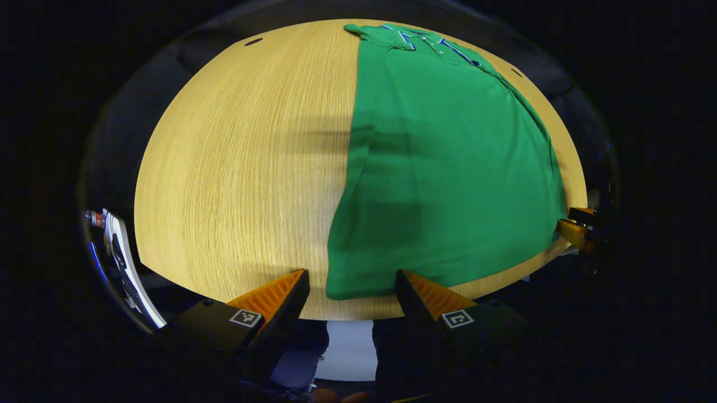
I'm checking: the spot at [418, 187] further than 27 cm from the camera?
nope
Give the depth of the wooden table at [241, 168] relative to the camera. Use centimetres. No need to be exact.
14 cm
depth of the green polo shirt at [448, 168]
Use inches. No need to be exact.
6 in
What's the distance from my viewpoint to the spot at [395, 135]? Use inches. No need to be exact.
6 in
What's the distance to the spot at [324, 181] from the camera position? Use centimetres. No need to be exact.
14 cm
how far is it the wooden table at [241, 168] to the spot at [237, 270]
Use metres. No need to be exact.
0.10 m
